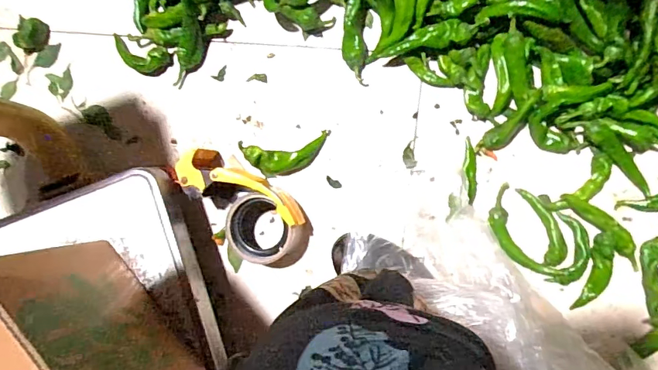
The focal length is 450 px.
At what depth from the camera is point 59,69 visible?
674 mm

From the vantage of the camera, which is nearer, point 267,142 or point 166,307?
point 166,307

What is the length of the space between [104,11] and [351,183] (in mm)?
442

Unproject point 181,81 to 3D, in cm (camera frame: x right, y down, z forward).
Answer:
(-20.6, -14.4, 63.1)

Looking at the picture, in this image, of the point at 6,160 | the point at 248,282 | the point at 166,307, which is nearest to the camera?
the point at 166,307

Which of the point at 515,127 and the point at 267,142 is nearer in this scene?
the point at 515,127

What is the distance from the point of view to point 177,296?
512 mm

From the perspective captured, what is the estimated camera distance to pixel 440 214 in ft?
1.803

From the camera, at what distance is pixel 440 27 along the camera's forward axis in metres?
0.518

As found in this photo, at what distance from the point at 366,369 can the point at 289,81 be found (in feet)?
1.615

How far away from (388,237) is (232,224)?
19.6 centimetres

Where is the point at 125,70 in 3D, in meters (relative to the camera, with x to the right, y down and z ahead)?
(-0.291, -0.164, 0.645)

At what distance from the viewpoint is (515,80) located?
0.510m

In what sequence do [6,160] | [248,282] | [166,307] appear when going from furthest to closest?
[6,160] → [248,282] → [166,307]

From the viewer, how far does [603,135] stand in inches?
19.71

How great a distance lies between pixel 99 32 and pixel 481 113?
21.54 inches

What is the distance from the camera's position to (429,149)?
0.560 m

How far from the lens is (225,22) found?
607 mm

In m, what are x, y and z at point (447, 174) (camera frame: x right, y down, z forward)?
(0.146, -0.013, 0.553)

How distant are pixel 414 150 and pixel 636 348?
0.335m

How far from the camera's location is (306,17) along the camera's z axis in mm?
569

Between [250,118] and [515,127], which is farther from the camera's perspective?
[250,118]

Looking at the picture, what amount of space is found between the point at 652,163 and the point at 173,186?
0.566 meters
